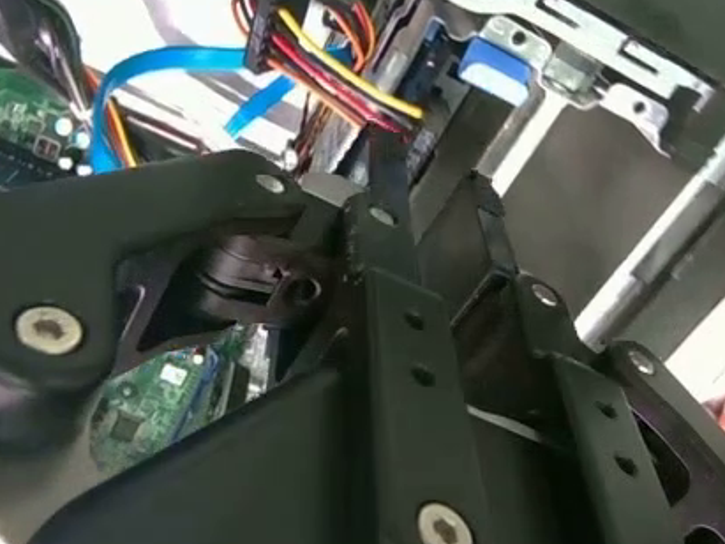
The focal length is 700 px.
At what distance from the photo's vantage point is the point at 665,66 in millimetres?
153

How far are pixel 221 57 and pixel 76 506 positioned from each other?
0.164 meters

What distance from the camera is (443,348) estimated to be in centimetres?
9.1

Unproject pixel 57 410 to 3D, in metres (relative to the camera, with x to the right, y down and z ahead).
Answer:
(-0.029, 0.013, 0.069)

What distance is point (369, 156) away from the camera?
147mm

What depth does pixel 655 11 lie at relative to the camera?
142 millimetres

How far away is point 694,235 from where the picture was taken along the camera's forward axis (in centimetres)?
17.5

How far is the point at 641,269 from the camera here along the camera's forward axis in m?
0.185

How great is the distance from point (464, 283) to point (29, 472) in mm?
85

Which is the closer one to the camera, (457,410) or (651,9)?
(457,410)

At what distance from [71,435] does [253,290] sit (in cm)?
4.4

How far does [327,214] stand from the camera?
123mm

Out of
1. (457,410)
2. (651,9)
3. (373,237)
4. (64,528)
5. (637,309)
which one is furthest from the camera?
(637,309)

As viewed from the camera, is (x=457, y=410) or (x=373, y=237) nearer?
(x=457, y=410)

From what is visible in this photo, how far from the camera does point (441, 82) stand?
0.562 feet

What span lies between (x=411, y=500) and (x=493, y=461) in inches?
0.94

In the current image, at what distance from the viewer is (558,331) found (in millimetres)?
119

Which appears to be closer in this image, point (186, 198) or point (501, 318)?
point (186, 198)

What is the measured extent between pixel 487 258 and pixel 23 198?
8.0cm

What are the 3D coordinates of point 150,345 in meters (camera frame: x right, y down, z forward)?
(-0.030, 0.010, 0.101)

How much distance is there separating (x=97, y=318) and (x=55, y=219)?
0.017m

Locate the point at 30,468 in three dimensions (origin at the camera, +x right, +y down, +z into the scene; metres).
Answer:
(-0.033, 0.019, 0.071)

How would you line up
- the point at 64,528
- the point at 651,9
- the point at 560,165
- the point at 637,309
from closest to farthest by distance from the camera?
the point at 64,528
the point at 651,9
the point at 637,309
the point at 560,165
